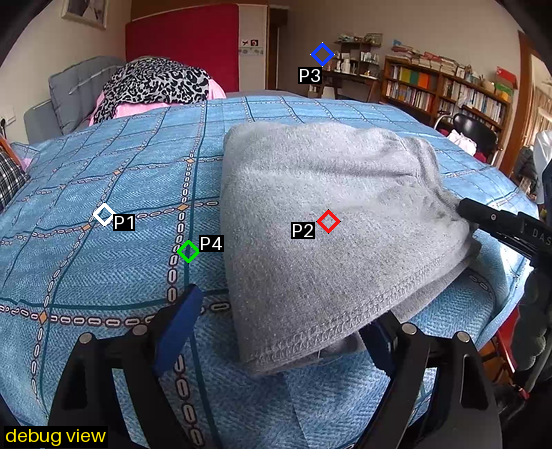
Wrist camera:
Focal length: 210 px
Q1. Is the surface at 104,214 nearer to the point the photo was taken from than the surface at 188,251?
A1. No.

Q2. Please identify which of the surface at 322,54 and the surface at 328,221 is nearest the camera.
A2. The surface at 328,221.

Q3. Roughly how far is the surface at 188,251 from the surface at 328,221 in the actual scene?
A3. 11 centimeters.

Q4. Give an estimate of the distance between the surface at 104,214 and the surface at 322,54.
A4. 426 centimeters.

